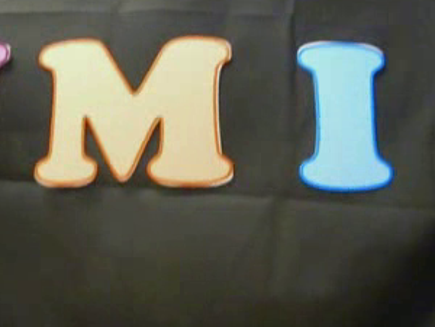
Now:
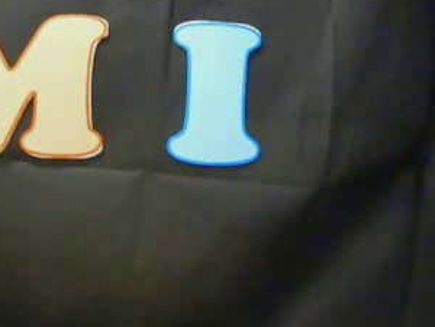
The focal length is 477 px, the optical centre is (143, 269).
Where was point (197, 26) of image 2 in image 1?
[320, 48]
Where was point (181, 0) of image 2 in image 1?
[301, 22]
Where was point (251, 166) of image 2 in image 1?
[384, 190]
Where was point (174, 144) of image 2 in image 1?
[306, 169]
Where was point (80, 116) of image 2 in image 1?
[209, 142]
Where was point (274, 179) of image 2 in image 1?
[408, 203]
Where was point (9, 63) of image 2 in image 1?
[132, 87]
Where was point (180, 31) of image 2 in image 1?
[303, 53]
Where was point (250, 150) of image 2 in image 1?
[382, 174]
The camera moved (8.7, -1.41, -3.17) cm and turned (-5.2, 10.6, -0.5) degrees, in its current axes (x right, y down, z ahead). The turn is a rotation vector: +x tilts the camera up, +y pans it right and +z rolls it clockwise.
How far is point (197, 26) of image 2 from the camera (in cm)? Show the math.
Match in image 1: (320, 48)
Lens distortion: too large to triangulate
Estimated depth ≈ 77.8 cm
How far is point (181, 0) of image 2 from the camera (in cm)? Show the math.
Match in image 1: (301, 22)
Lens distortion: too large to triangulate
Estimated depth ≈ 76.8 cm
